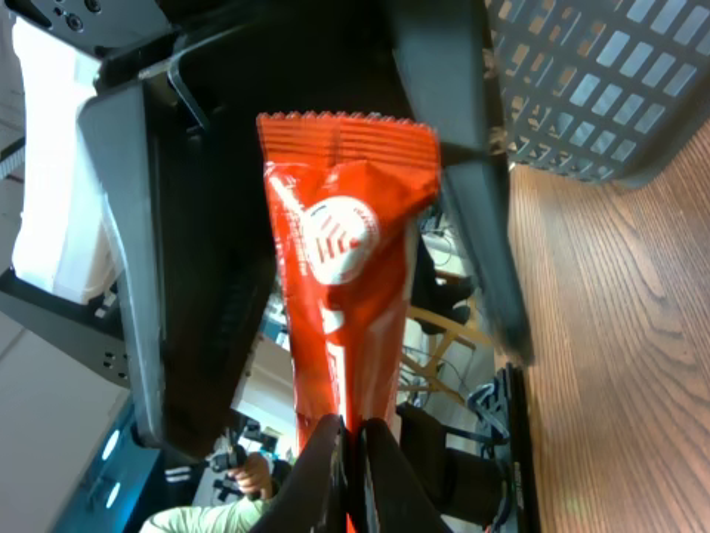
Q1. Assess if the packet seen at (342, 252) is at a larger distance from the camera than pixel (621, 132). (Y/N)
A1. N

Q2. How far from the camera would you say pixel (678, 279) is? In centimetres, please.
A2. 39.2 cm

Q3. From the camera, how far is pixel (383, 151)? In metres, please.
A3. 0.084 m

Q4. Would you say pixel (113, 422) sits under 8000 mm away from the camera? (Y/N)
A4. Y

